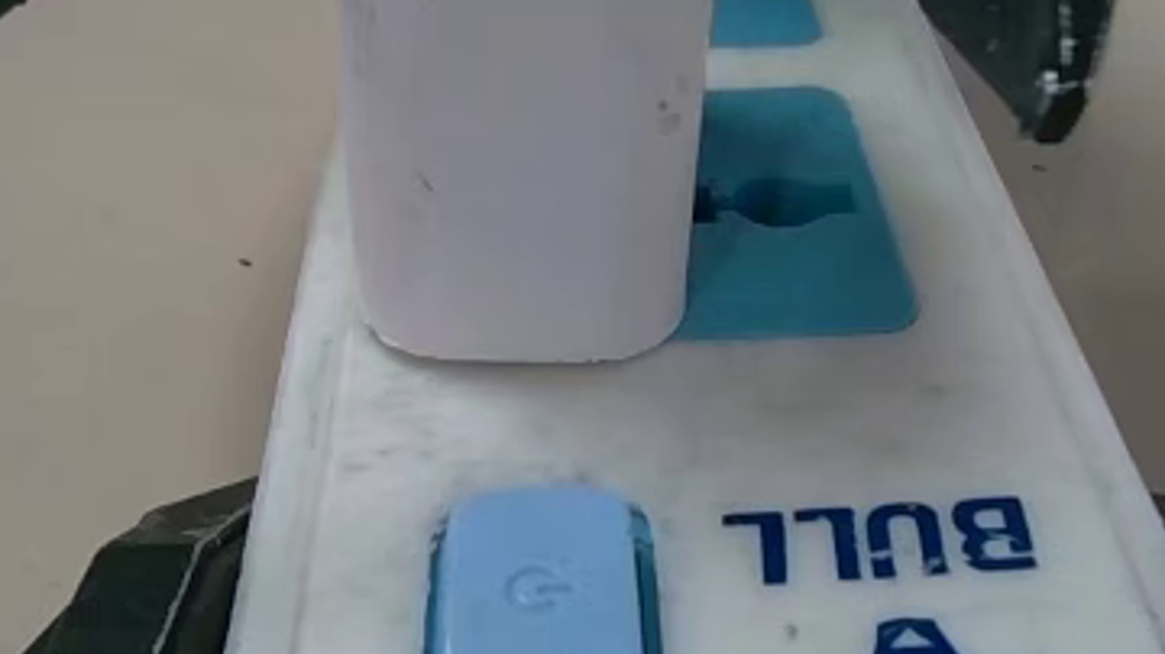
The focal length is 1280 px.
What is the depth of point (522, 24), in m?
0.07
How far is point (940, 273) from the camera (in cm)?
9.4
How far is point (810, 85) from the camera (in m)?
0.11
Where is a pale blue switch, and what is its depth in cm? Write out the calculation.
Pixel: (538, 600)
Endpoints: (435, 642), (642, 634)
Size in pixels = √((642 - 435)² + (642 - 634)²) = 207 px
Actual size ≈ 1.1 cm
Distance from the camera = focal length · actual size / size in pixels = 1280 · 1.1 / 207 = 6.8 cm
